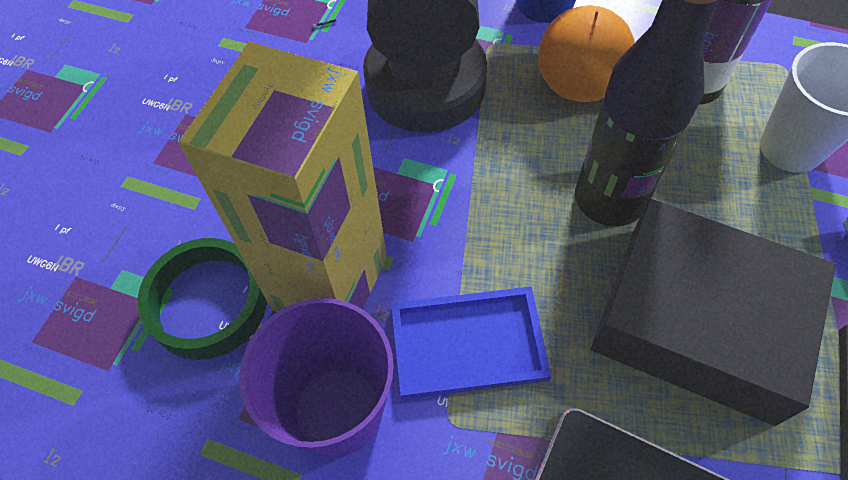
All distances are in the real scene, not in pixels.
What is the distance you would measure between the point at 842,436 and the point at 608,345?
16.6cm

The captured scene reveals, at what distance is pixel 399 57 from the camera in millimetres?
521

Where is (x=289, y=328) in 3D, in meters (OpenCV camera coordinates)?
(-0.086, 0.057, 0.422)

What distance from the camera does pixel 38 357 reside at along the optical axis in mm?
497

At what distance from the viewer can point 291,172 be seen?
31.6cm

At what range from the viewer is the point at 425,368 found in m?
0.482

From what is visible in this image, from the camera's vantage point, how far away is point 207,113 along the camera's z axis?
1.101ft

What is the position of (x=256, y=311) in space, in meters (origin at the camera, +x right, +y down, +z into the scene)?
(-0.125, 0.053, 0.493)

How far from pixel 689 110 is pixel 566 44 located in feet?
0.522

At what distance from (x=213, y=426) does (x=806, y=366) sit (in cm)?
40.2

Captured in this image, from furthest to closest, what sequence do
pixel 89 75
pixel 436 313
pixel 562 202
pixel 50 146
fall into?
pixel 89 75 → pixel 50 146 → pixel 562 202 → pixel 436 313

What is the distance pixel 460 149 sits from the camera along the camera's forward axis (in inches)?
22.96

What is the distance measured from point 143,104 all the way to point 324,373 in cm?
32.3

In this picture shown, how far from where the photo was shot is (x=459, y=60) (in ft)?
1.873

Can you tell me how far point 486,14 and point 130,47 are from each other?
14.00 inches

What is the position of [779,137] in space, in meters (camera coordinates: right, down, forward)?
(0.291, -0.084, 0.541)

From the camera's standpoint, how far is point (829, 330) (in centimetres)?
49.2

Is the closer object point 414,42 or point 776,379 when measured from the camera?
point 776,379

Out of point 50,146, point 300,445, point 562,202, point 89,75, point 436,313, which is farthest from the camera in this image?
point 89,75

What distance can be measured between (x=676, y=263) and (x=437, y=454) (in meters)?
0.214

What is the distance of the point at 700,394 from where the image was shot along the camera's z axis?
468mm
